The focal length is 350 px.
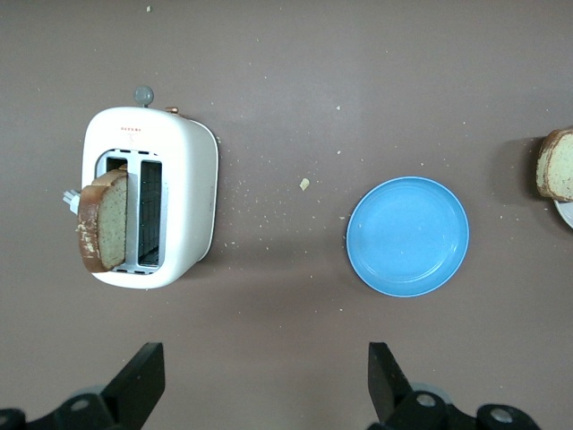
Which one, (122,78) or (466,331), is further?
(466,331)

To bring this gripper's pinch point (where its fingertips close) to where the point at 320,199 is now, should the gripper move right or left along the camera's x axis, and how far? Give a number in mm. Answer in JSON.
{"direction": "right", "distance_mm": 62}

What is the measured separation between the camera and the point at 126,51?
1.762ft

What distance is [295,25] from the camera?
530 millimetres

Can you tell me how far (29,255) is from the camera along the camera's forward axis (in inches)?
23.17

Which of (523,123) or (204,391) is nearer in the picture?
(523,123)

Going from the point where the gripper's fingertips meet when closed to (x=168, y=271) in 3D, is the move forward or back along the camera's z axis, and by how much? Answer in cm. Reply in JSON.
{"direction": "forward", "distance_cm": 25.9}

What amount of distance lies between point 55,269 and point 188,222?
0.333 metres

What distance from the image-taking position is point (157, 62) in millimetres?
539

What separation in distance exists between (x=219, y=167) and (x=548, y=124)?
1.745 ft

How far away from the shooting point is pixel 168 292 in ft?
1.959

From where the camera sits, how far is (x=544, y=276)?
58.8 centimetres

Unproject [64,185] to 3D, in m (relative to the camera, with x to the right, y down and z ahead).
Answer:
(-0.372, -0.055, 0.570)

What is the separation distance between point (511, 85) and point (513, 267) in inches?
11.73

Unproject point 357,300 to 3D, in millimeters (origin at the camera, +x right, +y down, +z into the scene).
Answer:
(118, 141, 597)

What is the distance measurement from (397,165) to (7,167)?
639 mm

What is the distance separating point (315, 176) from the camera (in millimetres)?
565

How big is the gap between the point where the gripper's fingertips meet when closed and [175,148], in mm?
305

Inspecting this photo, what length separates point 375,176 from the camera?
1.852 ft

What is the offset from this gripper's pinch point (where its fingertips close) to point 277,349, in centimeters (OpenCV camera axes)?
(-1.0, 16.9, 44.8)

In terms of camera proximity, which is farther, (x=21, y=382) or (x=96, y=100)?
(x=21, y=382)

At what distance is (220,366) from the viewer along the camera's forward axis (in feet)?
2.028

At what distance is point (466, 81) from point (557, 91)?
145 millimetres

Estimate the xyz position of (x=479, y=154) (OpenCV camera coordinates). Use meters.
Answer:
(0.308, -0.104, 0.558)

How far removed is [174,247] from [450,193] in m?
0.420
